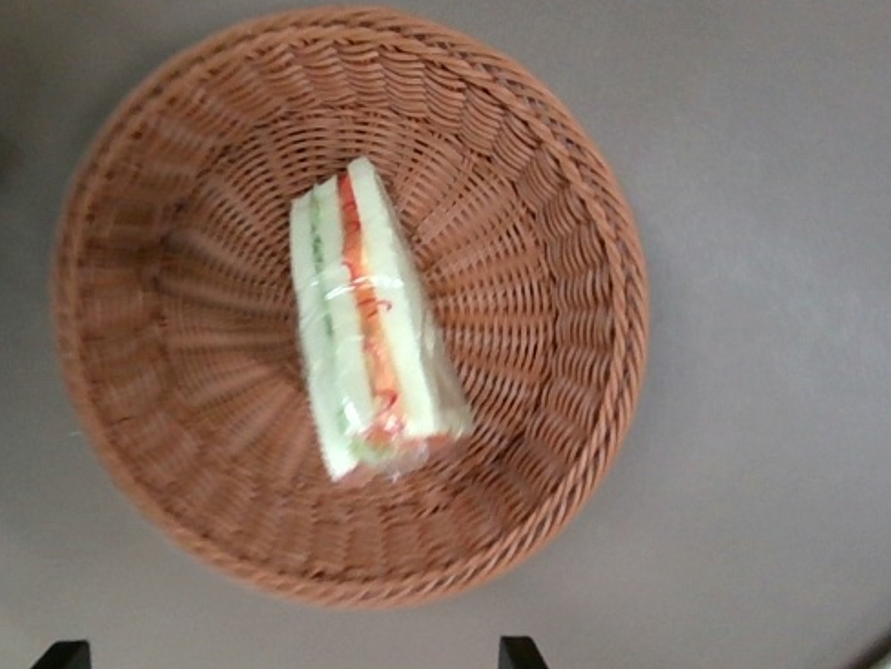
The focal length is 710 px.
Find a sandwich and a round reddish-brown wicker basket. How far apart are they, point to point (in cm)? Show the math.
Sandwich: pixel (368, 332), depth ~ 27.9 cm
Round reddish-brown wicker basket: pixel (172, 305), depth ~ 38.0 cm
Gap across the image ~ 11.2 cm
Depth gap = 38.0 - 27.9 = 10.1 cm
Distance = sqrt(gap across the image**2 + depth gap**2) = sqrt(11.2**2 + 10.1**2) = 15.1 cm
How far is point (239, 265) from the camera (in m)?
0.38
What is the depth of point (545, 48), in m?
0.35
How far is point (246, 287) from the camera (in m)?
0.38
